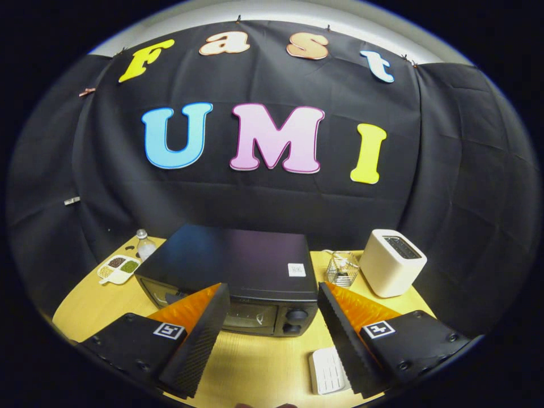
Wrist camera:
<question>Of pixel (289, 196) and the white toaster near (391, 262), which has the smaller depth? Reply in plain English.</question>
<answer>Of pixel (289, 196) and the white toaster near (391, 262), the camera is closer to the white toaster near (391, 262).</answer>
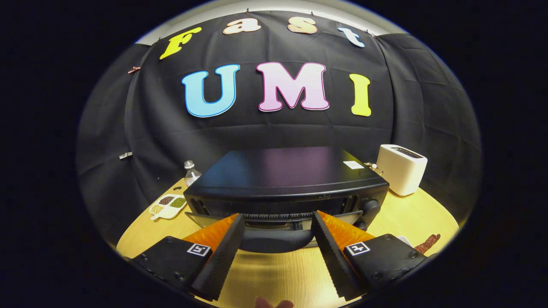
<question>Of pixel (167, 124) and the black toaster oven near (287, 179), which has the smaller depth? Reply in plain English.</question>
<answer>Of pixel (167, 124) and the black toaster oven near (287, 179), the camera is closer to the black toaster oven near (287, 179).</answer>
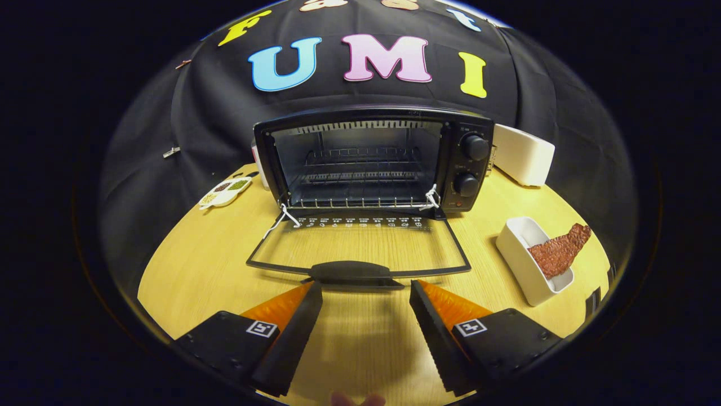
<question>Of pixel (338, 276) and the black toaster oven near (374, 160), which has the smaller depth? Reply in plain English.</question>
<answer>Of pixel (338, 276) and the black toaster oven near (374, 160), the camera is closer to pixel (338, 276).</answer>
